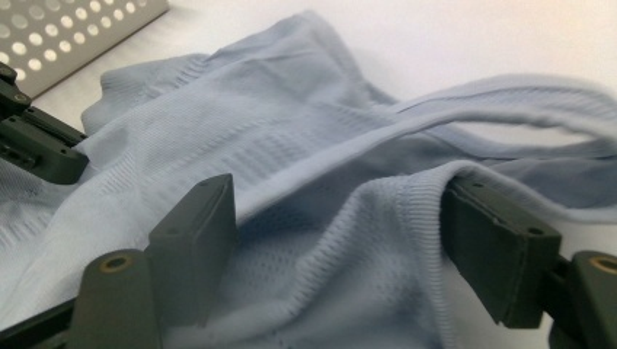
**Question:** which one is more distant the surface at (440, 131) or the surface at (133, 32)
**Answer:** The surface at (133, 32)

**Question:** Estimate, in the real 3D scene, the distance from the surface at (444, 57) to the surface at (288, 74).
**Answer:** Approximately 0.112 meters

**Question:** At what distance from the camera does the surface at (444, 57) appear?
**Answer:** Approximately 0.216 meters

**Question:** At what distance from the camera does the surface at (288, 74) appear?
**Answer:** Approximately 0.184 meters

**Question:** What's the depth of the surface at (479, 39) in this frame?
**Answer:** Approximately 0.221 meters

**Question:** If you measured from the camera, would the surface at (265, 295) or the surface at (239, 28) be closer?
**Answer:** The surface at (265, 295)

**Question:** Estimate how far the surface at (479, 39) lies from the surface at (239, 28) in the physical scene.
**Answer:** Approximately 0.204 meters

